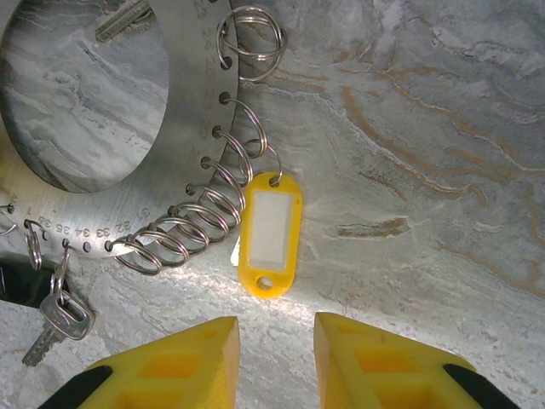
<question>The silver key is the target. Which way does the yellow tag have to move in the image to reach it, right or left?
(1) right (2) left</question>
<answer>(2)</answer>
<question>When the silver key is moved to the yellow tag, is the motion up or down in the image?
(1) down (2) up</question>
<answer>(2)</answer>
